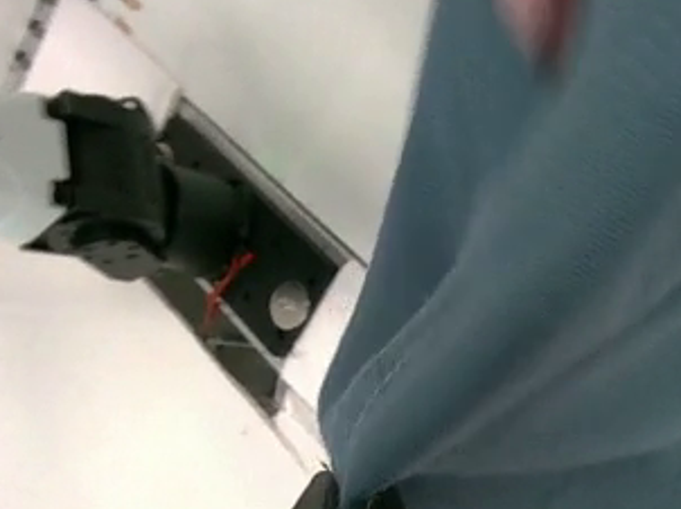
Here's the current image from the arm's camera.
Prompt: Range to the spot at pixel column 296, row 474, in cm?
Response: roughly 53.7 cm

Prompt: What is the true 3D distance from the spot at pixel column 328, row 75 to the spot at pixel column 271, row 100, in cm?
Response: roughly 5.0 cm

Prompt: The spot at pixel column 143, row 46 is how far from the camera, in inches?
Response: roughly 27.3 in

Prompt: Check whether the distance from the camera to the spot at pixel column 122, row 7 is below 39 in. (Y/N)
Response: Y

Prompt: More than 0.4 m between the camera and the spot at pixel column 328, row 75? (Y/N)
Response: Y

